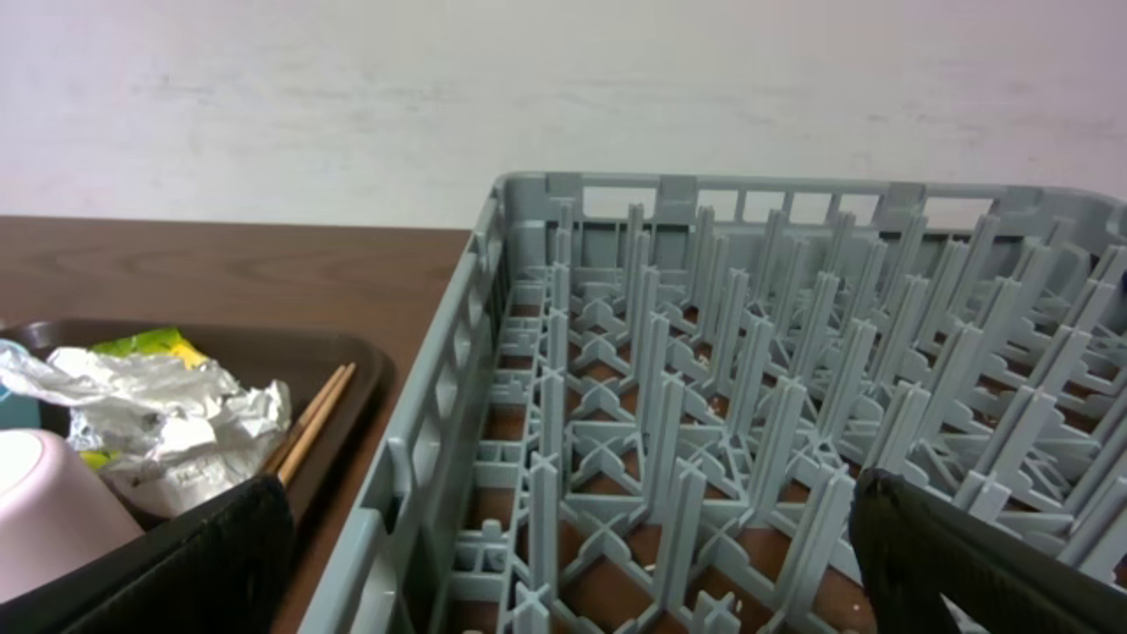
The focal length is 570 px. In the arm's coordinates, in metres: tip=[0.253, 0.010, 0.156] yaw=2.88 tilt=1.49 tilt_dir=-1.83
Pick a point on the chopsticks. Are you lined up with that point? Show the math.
Chopsticks: pixel (316, 420)
Spot straight below the gripper: below the image
Offset right in the image ≈ -0.150 m
Offset up in the image ≈ 0.203 m
Image right, in the arm's axes = (cos(yaw), sin(yaw)) = (cos(2.88), sin(2.88)) = (-0.966, 0.259)
Image up, in the arm's axes = (-sin(yaw), cos(yaw)) = (-0.259, -0.966)
Move = offset right * image right + offset up * image up = -0.150 * (-0.966, 0.259) + 0.203 * (-0.259, -0.966) = (0.092, -0.235) m
Target = tip + move = (0.253, 0.010) + (0.092, -0.235) = (0.345, -0.225) m
Length of the move = sqrt(0.092^2 + (-0.235)^2) = 0.252 m
Lined up (within 0.02 m)? 0.252 >= 0.02, so no
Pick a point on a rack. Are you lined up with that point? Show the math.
Rack: pixel (740, 405)
Spot straight below the gripper: below the image
Offset right in the image ≈ 0.100 m
Offset up in the image ≈ 0.190 m
Image right, in the arm's axes = (cos(yaw), sin(yaw)) = (cos(2.88), sin(2.88)) = (-0.966, 0.259)
Image up, in the arm's axes = (-sin(yaw), cos(yaw)) = (-0.259, -0.966)
Move = offset right * image right + offset up * image up = 0.100 * (-0.966, 0.259) + 0.190 * (-0.259, -0.966) = (-0.146, -0.158) m
Target = tip + move = (0.253, 0.010) + (-0.146, -0.158) = (0.107, -0.148) m
Length of the move = sqrt((-0.146)^2 + (-0.158)^2) = 0.215 m
Lined up (within 0.02 m)? 0.215 >= 0.02, so no
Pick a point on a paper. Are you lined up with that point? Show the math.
Paper: pixel (159, 414)
Spot straight below the gripper: below the image
Offset right in the image ≈ -0.215 m
Offset up in the image ≈ 0.170 m
Image right, in the arm's axes = (cos(yaw), sin(yaw)) = (cos(2.88), sin(2.88)) = (-0.966, 0.259)
Image up, in the arm's axes = (-sin(yaw), cos(yaw)) = (-0.259, -0.966)
Move = offset right * image right + offset up * image up = -0.215 * (-0.966, 0.259) + 0.170 * (-0.259, -0.966) = (0.164, -0.220) m
Target = tip + move = (0.253, 0.010) + (0.164, -0.220) = (0.417, -0.210) m
Length of the move = sqrt(0.164^2 + (-0.220)^2) = 0.274 m
Lined up (within 0.02 m)? 0.274 >= 0.02, so no
